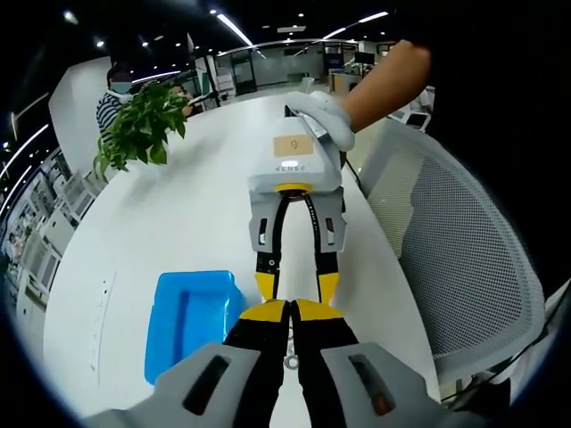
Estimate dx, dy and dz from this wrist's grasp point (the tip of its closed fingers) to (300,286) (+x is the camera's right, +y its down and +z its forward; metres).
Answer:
(0.011, 0.040, 0.133)

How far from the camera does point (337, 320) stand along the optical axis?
0.252 ft

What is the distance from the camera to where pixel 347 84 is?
13.013 ft

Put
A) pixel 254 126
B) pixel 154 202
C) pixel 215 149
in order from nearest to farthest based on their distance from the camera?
1. pixel 154 202
2. pixel 215 149
3. pixel 254 126

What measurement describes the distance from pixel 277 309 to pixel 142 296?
0.32 meters

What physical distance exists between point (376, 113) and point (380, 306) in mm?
254

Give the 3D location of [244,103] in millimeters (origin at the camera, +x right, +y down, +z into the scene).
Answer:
(-382, -932, 1350)

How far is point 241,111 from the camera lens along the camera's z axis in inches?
43.02

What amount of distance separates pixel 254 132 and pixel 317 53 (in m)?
5.93

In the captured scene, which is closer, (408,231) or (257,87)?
(408,231)

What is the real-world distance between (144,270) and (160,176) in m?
0.42

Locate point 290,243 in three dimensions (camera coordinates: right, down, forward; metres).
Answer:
(0.001, 0.046, 0.304)

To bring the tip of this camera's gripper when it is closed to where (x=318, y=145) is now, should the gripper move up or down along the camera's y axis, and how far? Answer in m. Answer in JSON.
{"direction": "up", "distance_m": 0.104}

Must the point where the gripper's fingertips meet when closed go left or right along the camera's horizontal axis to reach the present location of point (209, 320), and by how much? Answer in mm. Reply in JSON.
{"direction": "left", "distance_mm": 116}

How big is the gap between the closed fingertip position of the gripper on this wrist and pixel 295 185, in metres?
0.08

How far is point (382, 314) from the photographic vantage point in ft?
0.66

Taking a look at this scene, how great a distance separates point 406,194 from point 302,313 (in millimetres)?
300

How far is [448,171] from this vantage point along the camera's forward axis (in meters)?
0.21

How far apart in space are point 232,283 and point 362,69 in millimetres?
5711

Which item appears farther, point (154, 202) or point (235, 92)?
point (235, 92)

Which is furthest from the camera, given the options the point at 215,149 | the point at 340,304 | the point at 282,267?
the point at 215,149

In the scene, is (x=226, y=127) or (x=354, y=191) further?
(x=226, y=127)

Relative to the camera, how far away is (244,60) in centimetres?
425.8

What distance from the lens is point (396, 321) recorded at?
188mm

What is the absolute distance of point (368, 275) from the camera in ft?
0.80

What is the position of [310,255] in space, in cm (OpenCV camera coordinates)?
(3.1, 6.2, 28.4)

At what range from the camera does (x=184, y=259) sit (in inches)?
11.88
